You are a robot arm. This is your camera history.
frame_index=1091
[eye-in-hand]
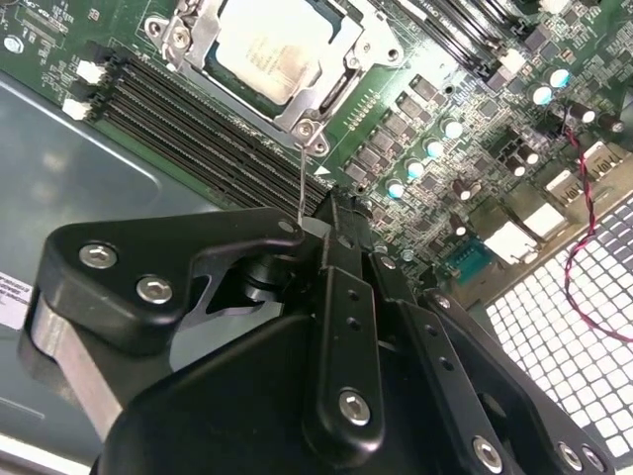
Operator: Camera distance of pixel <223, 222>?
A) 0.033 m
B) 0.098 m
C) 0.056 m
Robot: B) 0.098 m
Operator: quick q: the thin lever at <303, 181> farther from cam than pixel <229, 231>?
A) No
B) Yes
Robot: B) Yes
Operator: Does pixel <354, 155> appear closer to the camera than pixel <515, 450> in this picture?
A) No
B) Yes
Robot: A) No
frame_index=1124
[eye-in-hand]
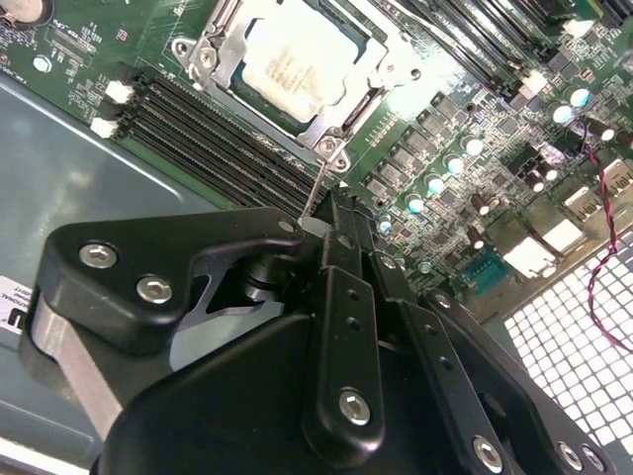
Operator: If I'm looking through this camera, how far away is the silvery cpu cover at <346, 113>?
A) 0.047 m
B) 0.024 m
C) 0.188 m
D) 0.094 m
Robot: C) 0.188 m
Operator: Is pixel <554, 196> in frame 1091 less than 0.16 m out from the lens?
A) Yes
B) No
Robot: B) No
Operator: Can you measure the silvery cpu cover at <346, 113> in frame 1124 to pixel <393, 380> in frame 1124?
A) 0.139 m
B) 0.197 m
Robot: A) 0.139 m
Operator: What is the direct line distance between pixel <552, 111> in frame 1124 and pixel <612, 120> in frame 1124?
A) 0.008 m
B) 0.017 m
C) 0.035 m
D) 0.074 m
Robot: C) 0.035 m
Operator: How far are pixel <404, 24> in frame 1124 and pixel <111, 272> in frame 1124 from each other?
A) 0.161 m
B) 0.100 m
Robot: A) 0.161 m
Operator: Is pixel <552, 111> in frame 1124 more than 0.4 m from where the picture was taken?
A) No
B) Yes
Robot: A) No
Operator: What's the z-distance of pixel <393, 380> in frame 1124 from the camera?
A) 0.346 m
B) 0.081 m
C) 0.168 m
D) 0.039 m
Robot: B) 0.081 m
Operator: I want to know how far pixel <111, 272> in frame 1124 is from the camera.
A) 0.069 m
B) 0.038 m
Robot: A) 0.069 m
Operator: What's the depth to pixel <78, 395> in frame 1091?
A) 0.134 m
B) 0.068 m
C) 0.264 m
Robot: B) 0.068 m
